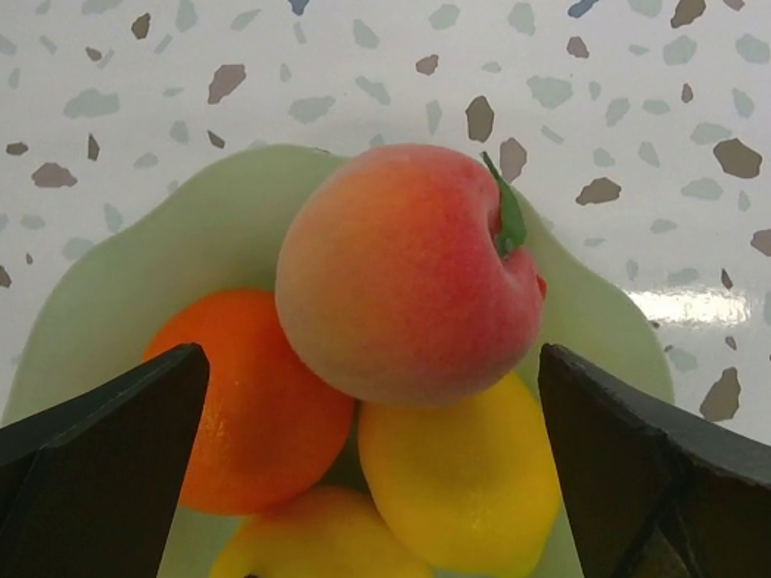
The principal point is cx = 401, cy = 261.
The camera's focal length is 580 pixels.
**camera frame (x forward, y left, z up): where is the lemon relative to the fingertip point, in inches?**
(1.1, -1.1, -1.7)

